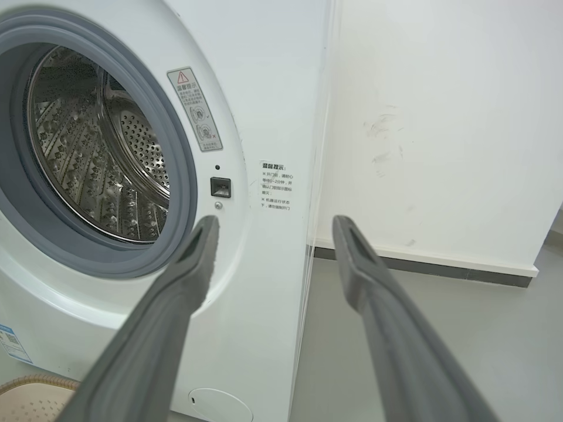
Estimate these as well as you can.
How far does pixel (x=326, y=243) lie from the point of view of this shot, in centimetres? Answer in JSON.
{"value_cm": 97.9}
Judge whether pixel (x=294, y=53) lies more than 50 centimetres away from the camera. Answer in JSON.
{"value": false}
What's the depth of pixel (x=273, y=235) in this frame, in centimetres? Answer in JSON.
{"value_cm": 30.3}
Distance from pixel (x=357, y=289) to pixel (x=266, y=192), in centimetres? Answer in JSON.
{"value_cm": 20.4}
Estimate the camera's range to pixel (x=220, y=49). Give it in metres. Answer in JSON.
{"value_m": 0.234}
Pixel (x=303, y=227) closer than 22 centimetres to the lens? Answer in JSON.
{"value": false}
